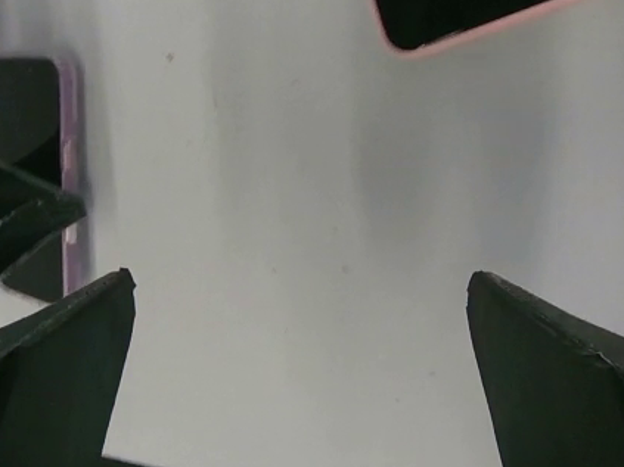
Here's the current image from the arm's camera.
**Find the distance between the point at [462, 34] and the camera. Use a full sentence.**
From the viewpoint of this photo, the point at [462, 34] is 24.0 centimetres away.

**Tell me the distance between the camera and the point at [161, 410]. Use a full sentence.**
The distance between the lens and the point at [161, 410] is 35.5 centimetres.

**The point at [199, 165] and the point at [8, 299]: which is further from the camera? Use a full sentence.**
From the camera's viewpoint, the farther of the point at [199, 165] and the point at [8, 299] is the point at [8, 299].

